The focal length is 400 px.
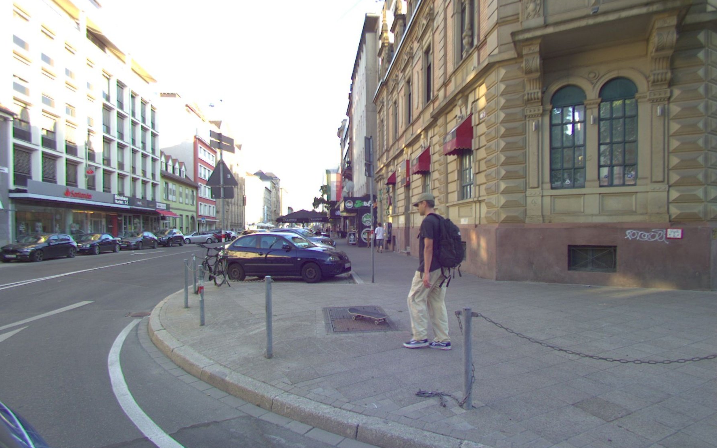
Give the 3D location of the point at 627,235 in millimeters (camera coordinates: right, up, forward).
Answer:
(5451, -234, 8402)

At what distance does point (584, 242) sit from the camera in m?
8.75

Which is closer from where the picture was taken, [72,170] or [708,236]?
[708,236]

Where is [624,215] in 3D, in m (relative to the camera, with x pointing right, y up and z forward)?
(5.43, 0.17, 8.49)

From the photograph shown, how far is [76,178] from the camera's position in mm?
31597

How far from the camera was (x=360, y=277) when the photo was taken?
11368mm

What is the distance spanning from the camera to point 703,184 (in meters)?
7.95

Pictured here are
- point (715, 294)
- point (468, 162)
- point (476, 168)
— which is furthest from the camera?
point (468, 162)

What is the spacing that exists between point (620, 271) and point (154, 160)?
1917 inches

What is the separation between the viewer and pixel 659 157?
821 cm

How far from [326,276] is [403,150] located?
10408 mm

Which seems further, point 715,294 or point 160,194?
point 160,194

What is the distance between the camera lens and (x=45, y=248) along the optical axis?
793 inches

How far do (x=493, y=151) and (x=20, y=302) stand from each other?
11485mm

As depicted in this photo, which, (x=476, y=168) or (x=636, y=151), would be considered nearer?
(x=636, y=151)

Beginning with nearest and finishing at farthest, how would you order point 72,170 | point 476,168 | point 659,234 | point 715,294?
point 715,294 < point 659,234 < point 476,168 < point 72,170

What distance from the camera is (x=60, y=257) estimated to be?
21.5 meters

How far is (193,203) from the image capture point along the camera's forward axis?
60784 millimetres

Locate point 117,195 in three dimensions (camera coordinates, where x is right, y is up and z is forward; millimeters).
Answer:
(-21509, 2414, 35054)

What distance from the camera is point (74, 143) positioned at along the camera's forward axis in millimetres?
31330

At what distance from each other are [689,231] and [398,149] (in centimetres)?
1477

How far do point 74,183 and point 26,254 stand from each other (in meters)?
14.3

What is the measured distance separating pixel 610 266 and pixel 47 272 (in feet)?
60.9
